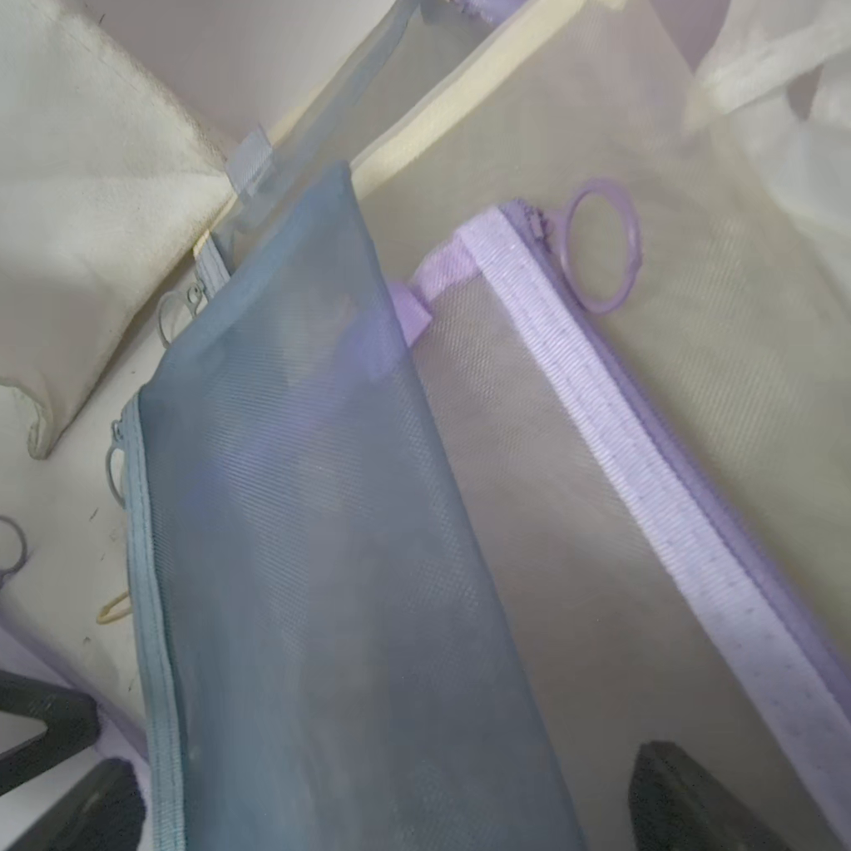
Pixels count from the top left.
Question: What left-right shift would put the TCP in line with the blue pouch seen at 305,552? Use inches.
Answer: Probably 0.5 inches left.

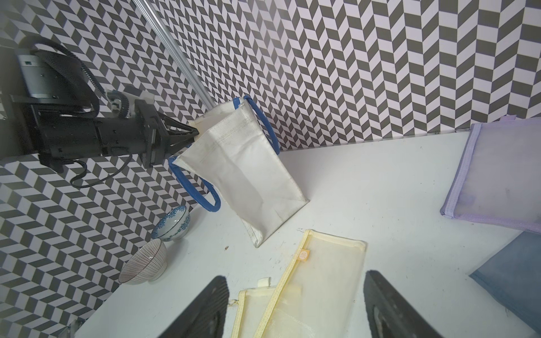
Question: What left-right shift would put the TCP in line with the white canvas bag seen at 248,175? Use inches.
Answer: Probably 2.8 inches left.

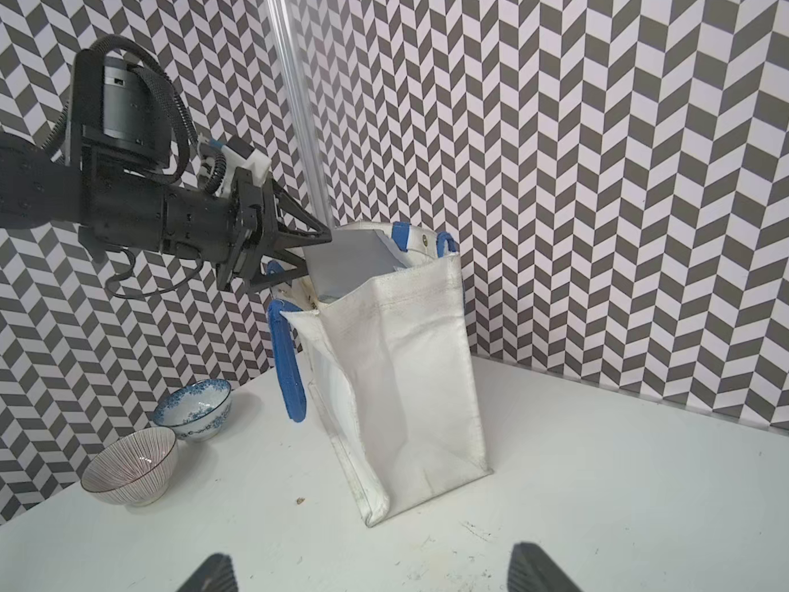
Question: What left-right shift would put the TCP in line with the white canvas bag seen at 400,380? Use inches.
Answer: Probably 1.8 inches right.

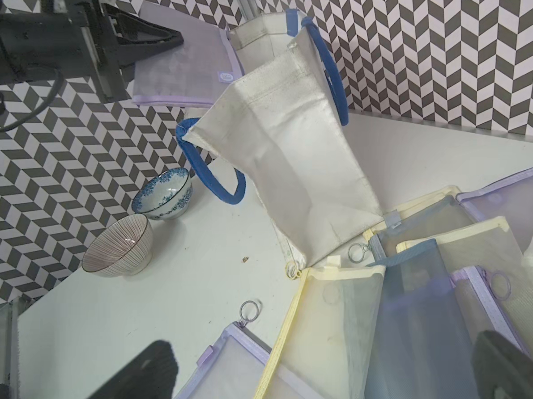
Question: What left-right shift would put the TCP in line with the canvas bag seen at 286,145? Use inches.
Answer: Probably 0.9 inches left.

